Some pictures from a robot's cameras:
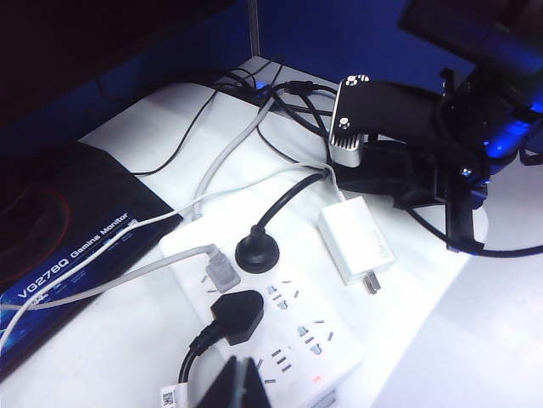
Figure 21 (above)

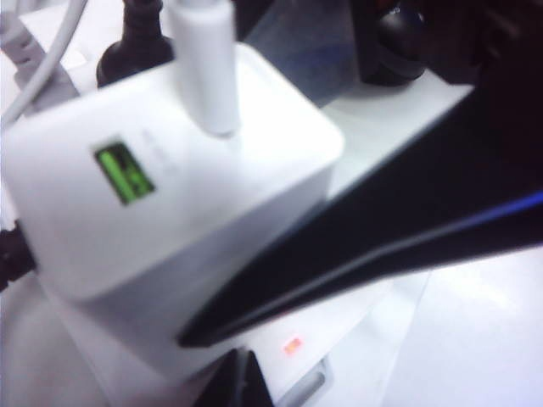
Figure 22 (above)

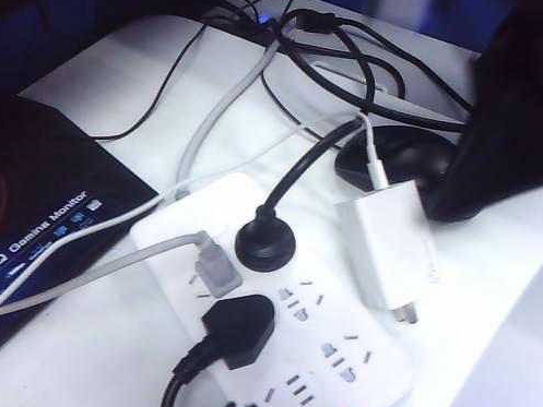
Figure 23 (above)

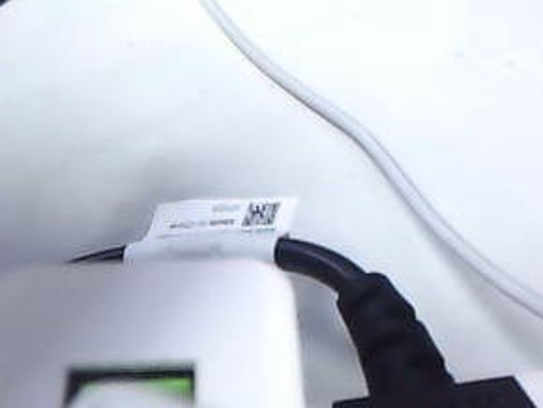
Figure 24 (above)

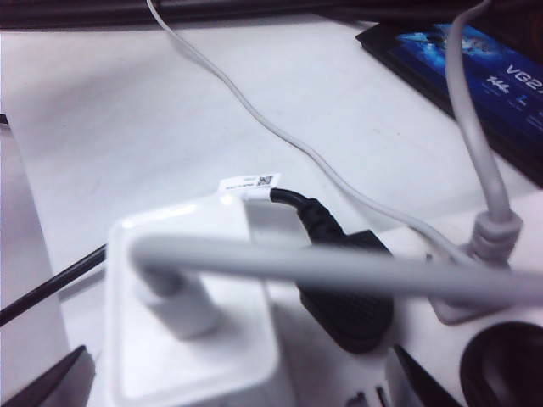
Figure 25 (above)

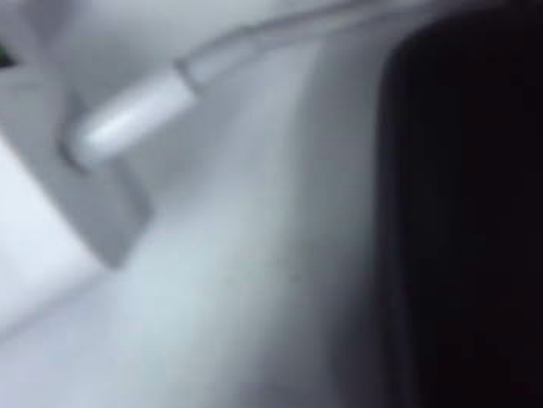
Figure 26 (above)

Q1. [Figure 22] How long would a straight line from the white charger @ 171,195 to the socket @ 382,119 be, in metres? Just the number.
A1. 0.167

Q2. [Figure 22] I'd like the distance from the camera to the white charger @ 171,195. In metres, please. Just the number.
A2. 0.043

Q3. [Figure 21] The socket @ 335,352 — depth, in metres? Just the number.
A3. 0.279

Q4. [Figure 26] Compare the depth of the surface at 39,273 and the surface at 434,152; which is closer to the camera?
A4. surface at 39,273

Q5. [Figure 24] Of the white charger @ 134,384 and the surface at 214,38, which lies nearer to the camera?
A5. white charger @ 134,384

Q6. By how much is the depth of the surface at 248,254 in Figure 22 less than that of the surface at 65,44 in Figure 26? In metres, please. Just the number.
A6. 0.069

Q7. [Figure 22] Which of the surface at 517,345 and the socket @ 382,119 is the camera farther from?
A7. socket @ 382,119

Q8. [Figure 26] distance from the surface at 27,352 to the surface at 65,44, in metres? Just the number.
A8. 0.056

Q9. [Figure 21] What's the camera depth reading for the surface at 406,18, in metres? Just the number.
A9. 0.213

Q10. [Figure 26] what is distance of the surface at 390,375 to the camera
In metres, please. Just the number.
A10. 0.127

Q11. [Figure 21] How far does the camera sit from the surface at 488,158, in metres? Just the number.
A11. 0.253

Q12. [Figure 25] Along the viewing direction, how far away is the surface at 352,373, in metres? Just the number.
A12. 0.130

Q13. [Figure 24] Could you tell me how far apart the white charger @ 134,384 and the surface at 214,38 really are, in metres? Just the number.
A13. 0.191

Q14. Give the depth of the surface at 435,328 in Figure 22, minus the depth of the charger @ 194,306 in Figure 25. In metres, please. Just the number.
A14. 0.073

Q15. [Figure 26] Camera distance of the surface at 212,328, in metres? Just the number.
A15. 0.132

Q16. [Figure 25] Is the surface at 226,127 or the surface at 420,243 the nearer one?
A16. surface at 420,243

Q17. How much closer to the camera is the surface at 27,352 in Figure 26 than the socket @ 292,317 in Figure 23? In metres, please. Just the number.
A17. 0.156

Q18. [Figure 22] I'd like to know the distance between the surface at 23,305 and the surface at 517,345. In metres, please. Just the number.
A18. 0.177

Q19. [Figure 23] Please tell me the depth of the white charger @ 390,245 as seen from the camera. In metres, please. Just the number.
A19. 0.293

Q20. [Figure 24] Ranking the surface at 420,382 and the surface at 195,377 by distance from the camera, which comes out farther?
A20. surface at 420,382

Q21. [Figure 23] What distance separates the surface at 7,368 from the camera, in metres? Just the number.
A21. 0.312

